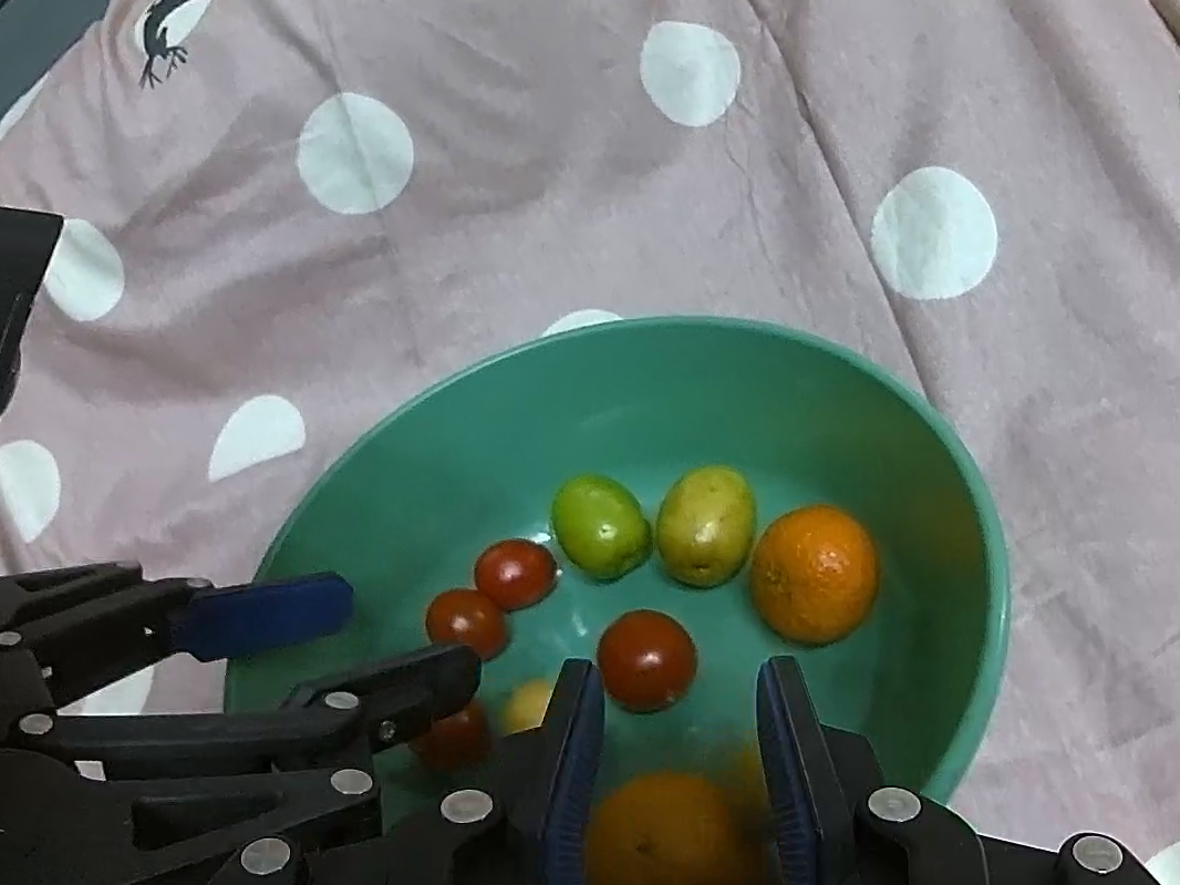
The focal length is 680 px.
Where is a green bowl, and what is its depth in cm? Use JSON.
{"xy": [649, 399], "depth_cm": 24.3}
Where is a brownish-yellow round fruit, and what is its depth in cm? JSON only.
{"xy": [674, 868], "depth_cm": 13.9}
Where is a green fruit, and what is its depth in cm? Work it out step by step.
Pixel: (711, 508)
Opposite edges: (706, 466), (706, 587)
Size in the image = 587 - 466 = 121 px
Real size: about 4.1 cm
Distance = focal length * real size / size in the image = 680 * 4.1 / 121 = 23.0 cm
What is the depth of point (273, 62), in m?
0.27
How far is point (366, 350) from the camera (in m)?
0.36
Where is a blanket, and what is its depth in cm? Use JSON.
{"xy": [514, 69], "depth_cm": 30.9}
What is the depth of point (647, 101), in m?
0.34
